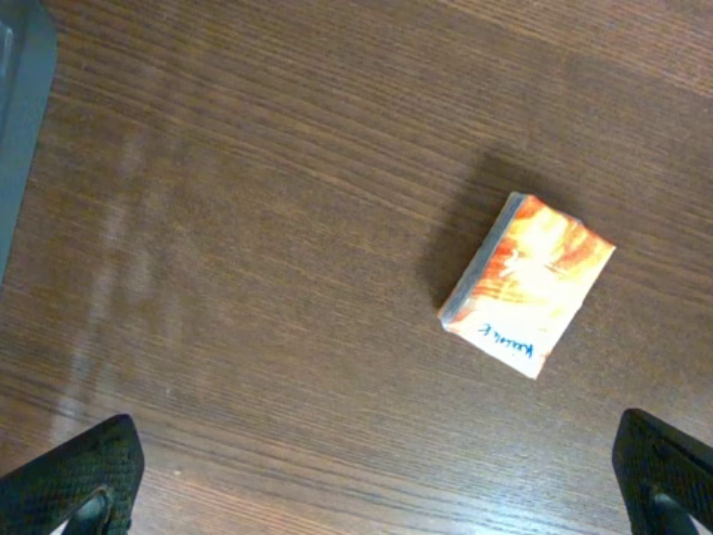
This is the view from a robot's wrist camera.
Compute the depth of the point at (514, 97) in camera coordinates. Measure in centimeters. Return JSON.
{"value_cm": 24.0}
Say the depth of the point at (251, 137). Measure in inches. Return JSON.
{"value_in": 9.8}
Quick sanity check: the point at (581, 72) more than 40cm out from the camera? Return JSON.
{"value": false}
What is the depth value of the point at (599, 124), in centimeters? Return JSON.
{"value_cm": 23.8}
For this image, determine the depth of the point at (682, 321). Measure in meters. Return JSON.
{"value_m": 0.246}
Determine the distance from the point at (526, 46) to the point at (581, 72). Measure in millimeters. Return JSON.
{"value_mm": 31}
